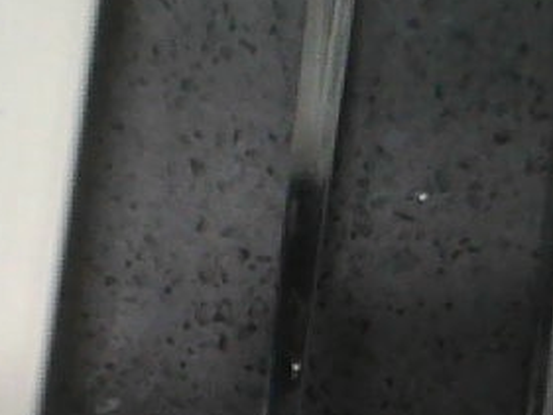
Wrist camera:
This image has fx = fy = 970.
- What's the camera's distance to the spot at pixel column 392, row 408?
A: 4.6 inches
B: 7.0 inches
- B: 7.0 inches
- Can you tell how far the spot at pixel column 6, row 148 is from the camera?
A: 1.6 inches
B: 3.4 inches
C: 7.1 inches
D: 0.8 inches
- C: 7.1 inches
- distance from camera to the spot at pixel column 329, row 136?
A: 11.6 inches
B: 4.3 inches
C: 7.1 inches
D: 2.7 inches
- C: 7.1 inches
